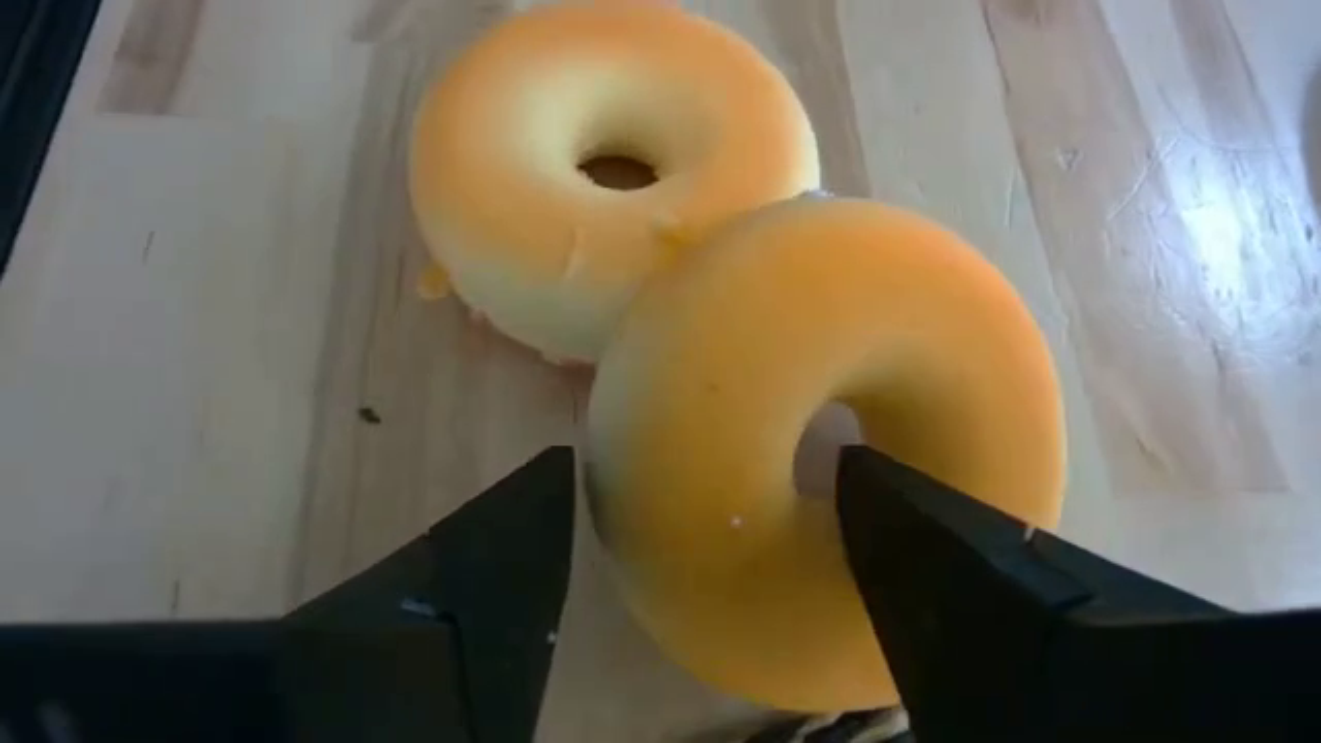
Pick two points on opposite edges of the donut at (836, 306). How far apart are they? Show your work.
Real span ≈ 7.6 cm
Edge pixels: (648, 632), (983, 258)
Span in the image = √((983 - 648)² + (632 - 258)²) = 502 px
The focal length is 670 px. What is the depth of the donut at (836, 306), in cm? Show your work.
Distance from the camera = focal length × real span / span in the image = 670 × 7.6 / 502 = 10.1 cm
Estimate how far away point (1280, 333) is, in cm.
16.7
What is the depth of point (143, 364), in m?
0.13
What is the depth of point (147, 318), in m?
0.13
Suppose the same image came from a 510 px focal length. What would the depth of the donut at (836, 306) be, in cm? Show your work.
Distance from the camera = focal length × real span / span in the image = 510 × 7.6 / 502 = 7.7 cm
